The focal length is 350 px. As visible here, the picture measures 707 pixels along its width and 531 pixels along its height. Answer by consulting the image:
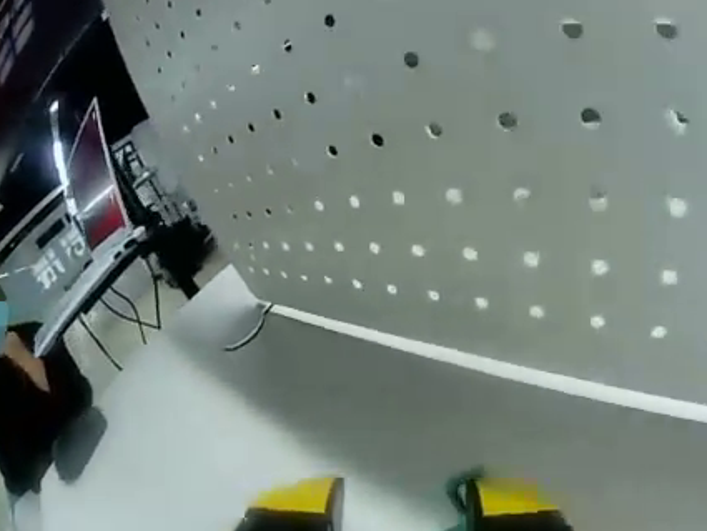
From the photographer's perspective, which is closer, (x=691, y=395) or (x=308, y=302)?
(x=691, y=395)

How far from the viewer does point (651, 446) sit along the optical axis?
9.5cm

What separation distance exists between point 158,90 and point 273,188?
0.14m

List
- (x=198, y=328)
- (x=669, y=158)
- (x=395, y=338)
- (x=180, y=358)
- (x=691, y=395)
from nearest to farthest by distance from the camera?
(x=669, y=158) → (x=691, y=395) → (x=395, y=338) → (x=180, y=358) → (x=198, y=328)

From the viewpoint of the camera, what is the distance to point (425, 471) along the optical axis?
140mm

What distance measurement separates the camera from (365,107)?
0.12 metres

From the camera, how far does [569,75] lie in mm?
71

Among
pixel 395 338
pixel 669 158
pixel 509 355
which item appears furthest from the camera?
pixel 395 338

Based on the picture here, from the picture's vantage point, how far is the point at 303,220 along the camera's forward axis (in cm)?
19.4

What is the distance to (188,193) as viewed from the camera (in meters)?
0.28

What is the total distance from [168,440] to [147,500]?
0.06 metres

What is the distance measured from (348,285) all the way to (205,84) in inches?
5.86

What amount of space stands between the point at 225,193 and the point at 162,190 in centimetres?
459.7

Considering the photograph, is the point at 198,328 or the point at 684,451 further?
the point at 198,328

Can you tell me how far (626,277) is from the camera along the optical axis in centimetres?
9.2

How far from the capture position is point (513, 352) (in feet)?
0.50

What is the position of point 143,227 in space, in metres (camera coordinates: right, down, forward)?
(-0.345, -0.073, 0.503)

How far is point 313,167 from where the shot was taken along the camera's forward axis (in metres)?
0.16

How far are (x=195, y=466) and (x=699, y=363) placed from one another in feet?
0.95

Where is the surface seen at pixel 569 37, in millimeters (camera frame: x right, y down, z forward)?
(52, -62, 64)

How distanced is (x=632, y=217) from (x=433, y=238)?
0.08 m

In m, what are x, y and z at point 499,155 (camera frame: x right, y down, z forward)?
(0.045, -0.036, 0.101)
